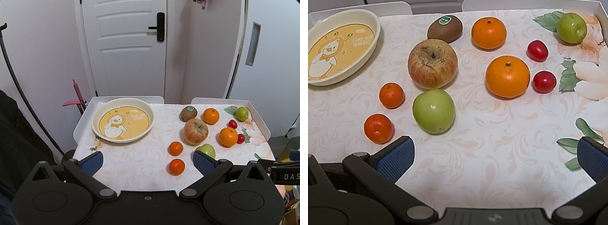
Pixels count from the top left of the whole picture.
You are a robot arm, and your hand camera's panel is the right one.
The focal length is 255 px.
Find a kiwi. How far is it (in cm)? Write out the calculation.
Location: (445, 28)
Edges: (430, 25), (462, 32)
Apparent span = √((462 - 430)² + (32 - 25)²) = 33 px
True span ≈ 5.6 cm
Distance from the camera = focal length · true span / apparent span = 255 · 5.6 / 33 = 43.3 cm
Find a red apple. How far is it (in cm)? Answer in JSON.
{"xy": [432, 62], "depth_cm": 33.1}
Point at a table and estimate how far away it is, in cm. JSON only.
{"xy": [524, 141], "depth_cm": 31.5}
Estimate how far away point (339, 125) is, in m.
0.329
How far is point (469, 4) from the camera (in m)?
0.469
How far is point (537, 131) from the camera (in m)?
0.324
